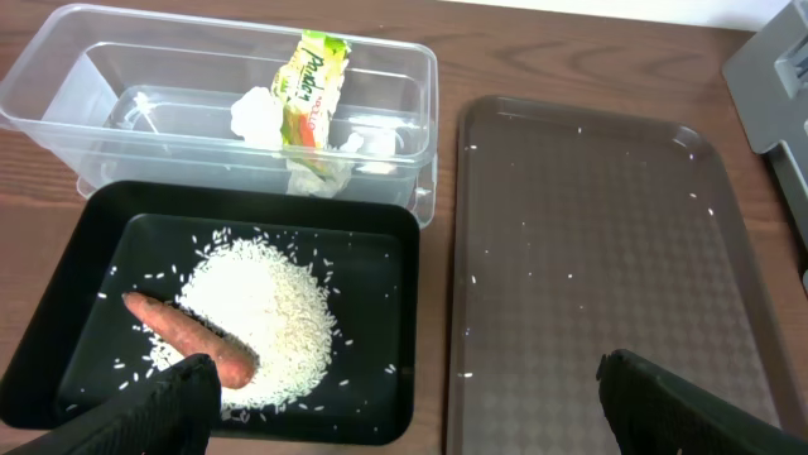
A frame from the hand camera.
**Project the fingertip-to-carrot near (181, 330) vector onto the approach axis: how long is it? No need to be exact.**
approximately 17 cm

**Would moving the gripper 10 cm in its pointing direction leave it still before the rice near (256, 297)? Write 1 for yes and 0 for no.**
1

**Distance of the black tray near (142, 220) from the gripper fingertips? No need to be exact.**
approximately 37 cm

**How far is the large dark brown serving tray near (604, 259) from where the picture was taken? No need to be exact.**
approximately 40 cm

**sideways move needed to align with the large dark brown serving tray near (604, 259)? No need to be exact.**
19 cm right

**How far left or right should I steer the arm to line up with the rice near (256, 297)? No need to be exact.**
13 cm left

